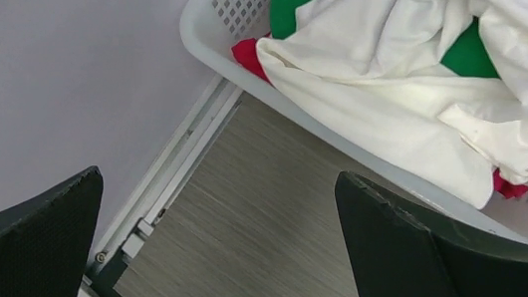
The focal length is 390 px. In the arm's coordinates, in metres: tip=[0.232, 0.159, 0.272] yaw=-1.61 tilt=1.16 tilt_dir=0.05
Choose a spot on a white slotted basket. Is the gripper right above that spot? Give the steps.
White slotted basket: at (226, 10)
Going straight down, the gripper lands at: (276, 214)
Gap right in the picture: about -0.034 m
Gap up in the picture: about 0.188 m
Picture right, in the arm's axes = (cos(yaw), sin(yaw)) = (cos(-1.61), sin(-1.61)) = (-0.039, -0.999)
Picture up, in the arm's axes = (-sin(yaw), cos(yaw)) = (0.999, -0.039)
Move = gap right * picture right + gap up * picture up = -0.034 * (-0.039, -0.999) + 0.188 * (0.999, -0.039) = (0.189, 0.027) m
New position = tip + move = (0.232, 0.159) + (0.189, 0.027) = (0.421, 0.186) m
Distance to move = sqrt(0.189^2 + 0.027^2) = 0.191 m
Lined up (within 0.02 m)? 0.191 >= 0.02, so no
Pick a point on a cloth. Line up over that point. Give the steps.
Cloth: at (360, 65)
Going straight down, the gripper lands at: (276, 214)
Gap right in the picture: about 0.075 m
Gap up in the picture: about 0.101 m
Picture right, in the arm's axes = (cos(yaw), sin(yaw)) = (cos(-1.61), sin(-1.61)) = (-0.039, -0.999)
Picture up, in the arm's axes = (-sin(yaw), cos(yaw)) = (0.999, -0.039)
Move = gap right * picture right + gap up * picture up = 0.075 * (-0.039, -0.999) + 0.101 * (0.999, -0.039) = (0.098, -0.079) m
New position = tip + move = (0.232, 0.159) + (0.098, -0.079) = (0.330, 0.080) m
Distance to move = sqrt(0.098^2 + (-0.079)^2) = 0.126 m
Lined up before moving (within 0.02 m)? 0.126 >= 0.02, so no
